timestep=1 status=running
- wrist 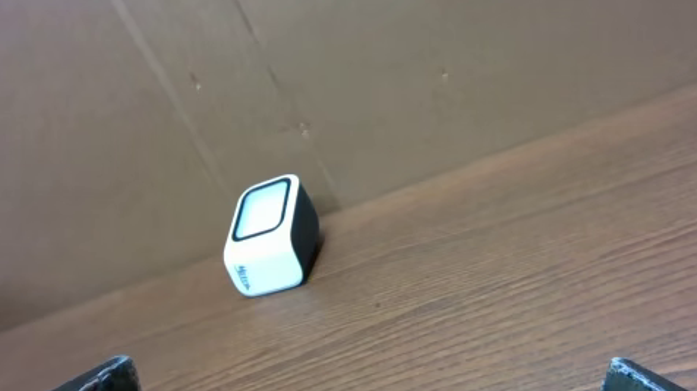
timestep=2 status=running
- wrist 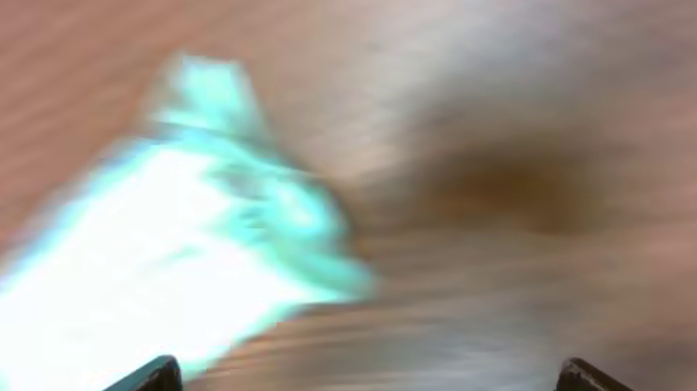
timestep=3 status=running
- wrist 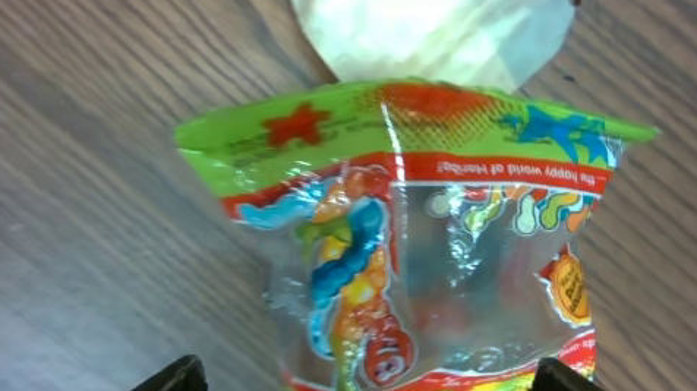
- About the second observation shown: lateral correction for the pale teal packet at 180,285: left
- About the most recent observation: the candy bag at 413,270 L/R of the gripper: right
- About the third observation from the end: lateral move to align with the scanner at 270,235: left by 4.3 in
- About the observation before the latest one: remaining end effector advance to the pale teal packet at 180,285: 2.6 in
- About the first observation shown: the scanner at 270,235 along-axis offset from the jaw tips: 15.3 in
